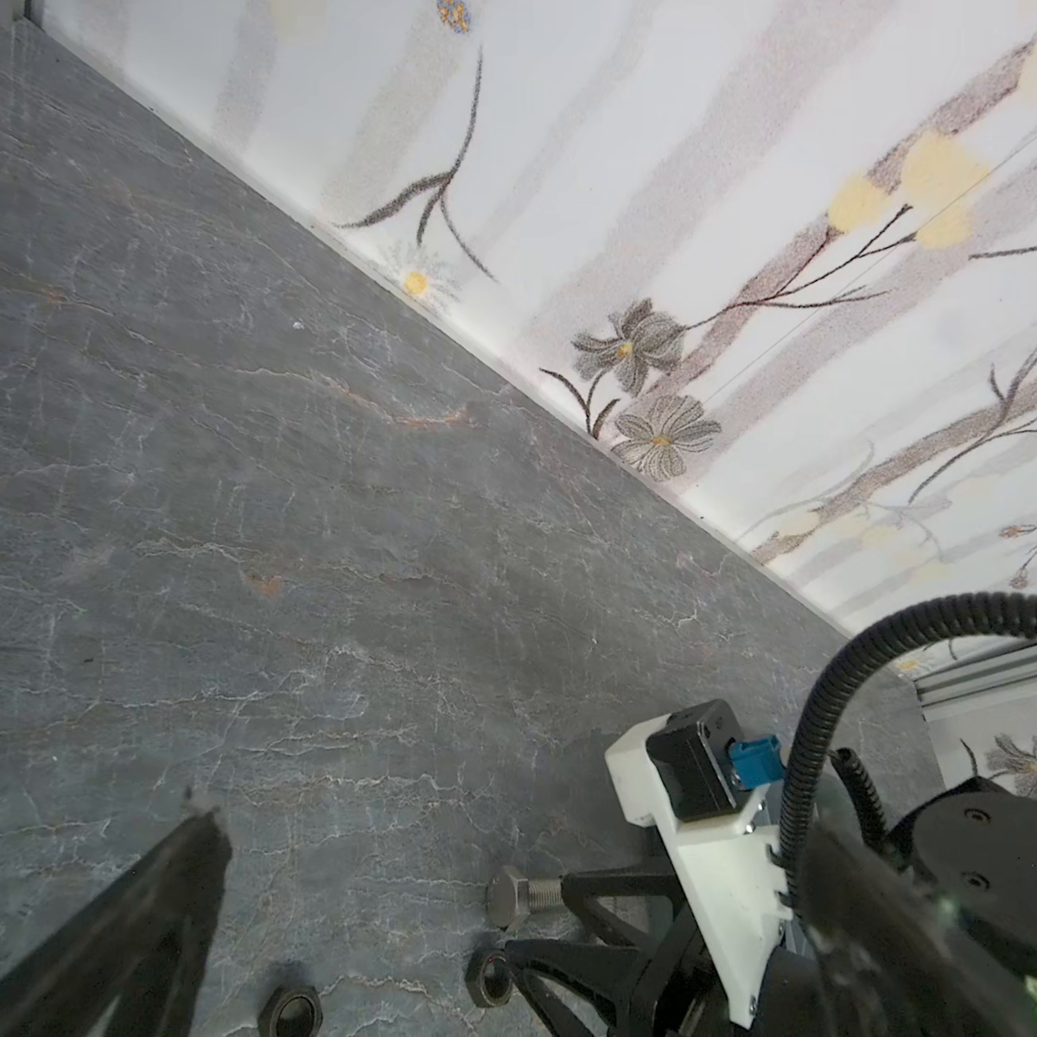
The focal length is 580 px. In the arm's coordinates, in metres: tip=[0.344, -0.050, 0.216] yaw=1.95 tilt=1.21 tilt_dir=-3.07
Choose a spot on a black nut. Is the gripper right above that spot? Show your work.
Black nut: pixel (487, 966)
Where the gripper would land: (182, 914)
Gap right in the image ~ 0.141 m
Gap up in the image ~ -0.015 m
Image right, in the arm's axes = (cos(yaw), sin(yaw)) = (cos(1.95), sin(1.95)) = (-0.370, 0.929)
Image up, in the arm's axes = (-sin(yaw), cos(yaw)) = (-0.929, -0.370)
Move = gap right * image right + gap up * image up = 0.141 * (-0.370, 0.929) + (-0.015) * (-0.929, -0.370) = (-0.038, 0.137) m
Goal = tip + move = (0.344, -0.050) + (-0.038, 0.137) = (0.306, 0.087) m
Distance to move = sqrt((-0.038)**2 + 0.137**2) = 0.142 m
Lined up (within 0.02 m)? 0.142 >= 0.02, so no
